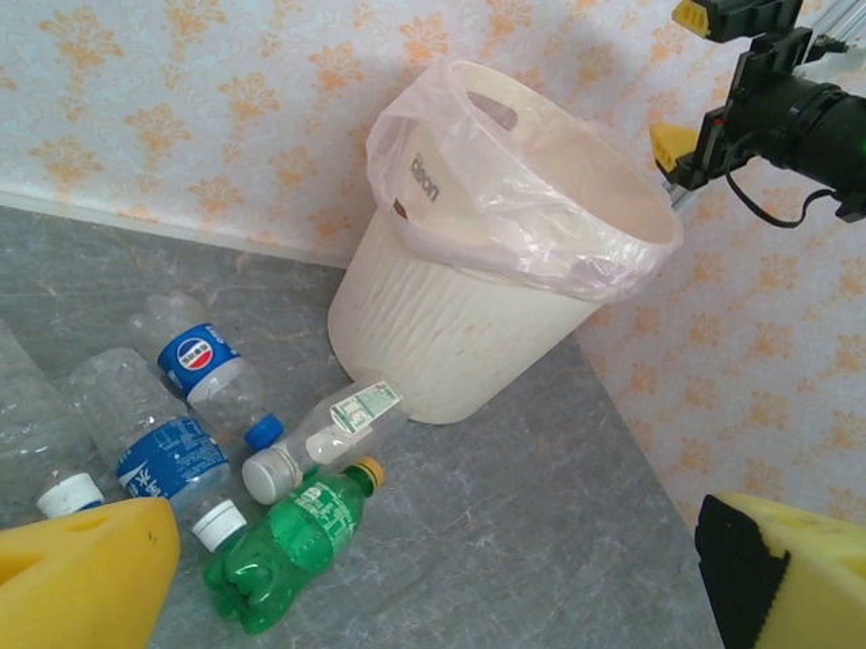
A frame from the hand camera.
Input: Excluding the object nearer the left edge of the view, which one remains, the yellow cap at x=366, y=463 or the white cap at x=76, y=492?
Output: The yellow cap.
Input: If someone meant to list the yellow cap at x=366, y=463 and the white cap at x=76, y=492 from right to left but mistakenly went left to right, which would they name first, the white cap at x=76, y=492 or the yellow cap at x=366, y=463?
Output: The white cap.
